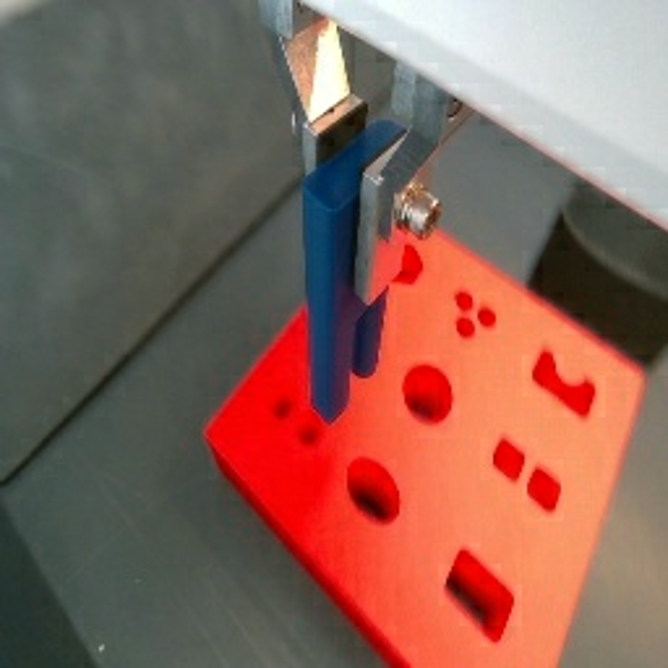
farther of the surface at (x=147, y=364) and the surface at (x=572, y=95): the surface at (x=147, y=364)
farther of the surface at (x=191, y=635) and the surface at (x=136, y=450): the surface at (x=136, y=450)
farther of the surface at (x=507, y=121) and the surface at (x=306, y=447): the surface at (x=306, y=447)
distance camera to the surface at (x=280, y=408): 302 mm
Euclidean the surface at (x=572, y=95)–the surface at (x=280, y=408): 258 mm
